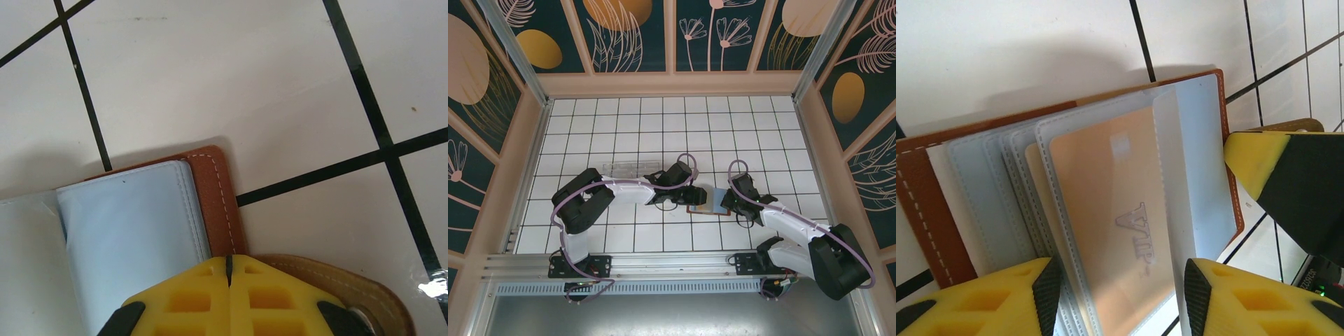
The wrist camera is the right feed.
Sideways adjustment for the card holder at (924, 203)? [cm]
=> My estimate is 5.4 cm to the left.
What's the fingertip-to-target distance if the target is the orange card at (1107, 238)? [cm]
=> About 1.2 cm.
